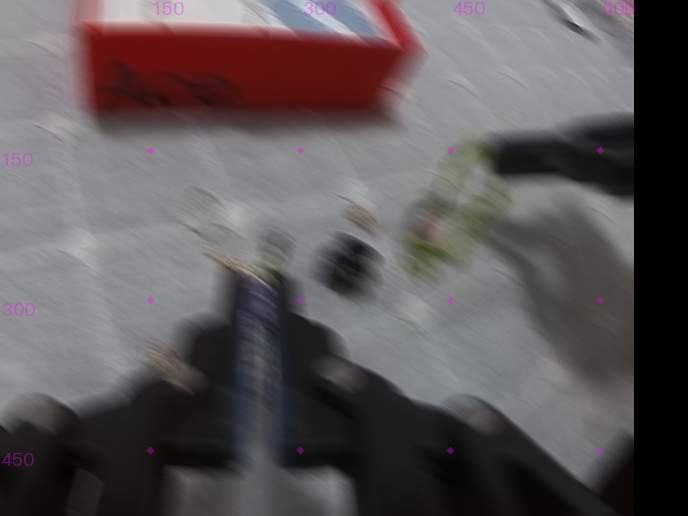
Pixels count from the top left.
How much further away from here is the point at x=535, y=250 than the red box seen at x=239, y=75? 55 mm
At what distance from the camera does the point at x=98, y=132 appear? 199 mm
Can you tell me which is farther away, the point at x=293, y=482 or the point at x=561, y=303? the point at x=561, y=303
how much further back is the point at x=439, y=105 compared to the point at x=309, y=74 73 mm
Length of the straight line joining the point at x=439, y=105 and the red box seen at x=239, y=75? 155 mm
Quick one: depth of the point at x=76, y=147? 190 mm
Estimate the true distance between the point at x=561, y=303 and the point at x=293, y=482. 193 mm
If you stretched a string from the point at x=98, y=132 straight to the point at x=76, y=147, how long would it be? 15 mm
